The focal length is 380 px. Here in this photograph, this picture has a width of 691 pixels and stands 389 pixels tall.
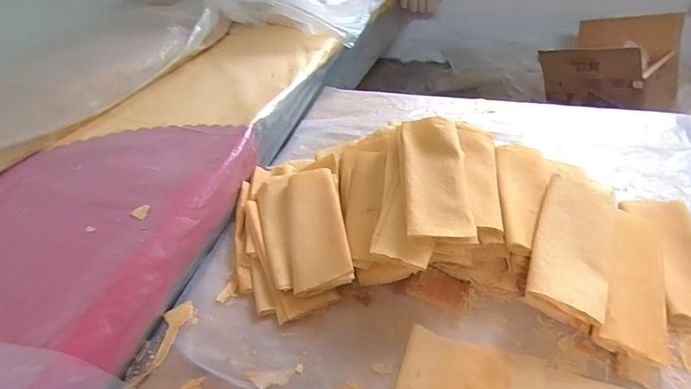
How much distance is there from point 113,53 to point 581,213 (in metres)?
1.20

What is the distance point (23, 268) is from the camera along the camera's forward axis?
2.114ft

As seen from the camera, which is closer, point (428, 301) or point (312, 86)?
point (428, 301)

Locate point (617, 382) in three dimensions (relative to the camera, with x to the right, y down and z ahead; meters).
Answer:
(0.394, 0.272, 0.549)

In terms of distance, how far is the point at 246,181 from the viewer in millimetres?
852

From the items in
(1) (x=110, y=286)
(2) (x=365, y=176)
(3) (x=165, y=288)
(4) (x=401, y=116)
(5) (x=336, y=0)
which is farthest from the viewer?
(5) (x=336, y=0)

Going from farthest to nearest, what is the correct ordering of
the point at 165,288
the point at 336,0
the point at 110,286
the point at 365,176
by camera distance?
the point at 336,0 > the point at 365,176 > the point at 165,288 > the point at 110,286

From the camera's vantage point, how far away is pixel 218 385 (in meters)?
0.59

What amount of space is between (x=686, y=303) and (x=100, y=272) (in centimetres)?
93.5

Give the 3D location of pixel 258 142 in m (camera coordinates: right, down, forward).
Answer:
(-0.204, -0.124, 0.895)

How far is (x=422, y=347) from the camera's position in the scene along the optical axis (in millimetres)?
593

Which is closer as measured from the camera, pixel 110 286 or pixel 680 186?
pixel 110 286

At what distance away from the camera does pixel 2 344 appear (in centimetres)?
55.3

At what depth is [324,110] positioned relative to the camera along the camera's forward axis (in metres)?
1.15

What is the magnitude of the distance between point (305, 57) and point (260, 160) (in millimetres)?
402

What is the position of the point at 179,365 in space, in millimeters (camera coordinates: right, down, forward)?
(-266, 274, 625)

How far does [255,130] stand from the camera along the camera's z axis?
883 millimetres

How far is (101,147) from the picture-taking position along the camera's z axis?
2.817 feet

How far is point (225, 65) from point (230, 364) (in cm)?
85.3

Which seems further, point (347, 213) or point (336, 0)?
point (336, 0)

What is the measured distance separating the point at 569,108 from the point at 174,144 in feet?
3.38

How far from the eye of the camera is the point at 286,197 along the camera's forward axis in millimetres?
792

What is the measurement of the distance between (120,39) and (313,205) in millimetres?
808
